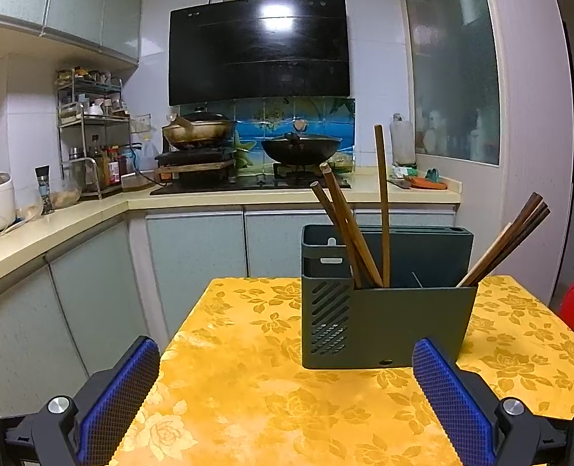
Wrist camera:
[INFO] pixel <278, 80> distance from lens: 51.4 inches.
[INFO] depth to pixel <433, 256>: 13.8 inches.
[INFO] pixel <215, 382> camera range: 13.4 inches.
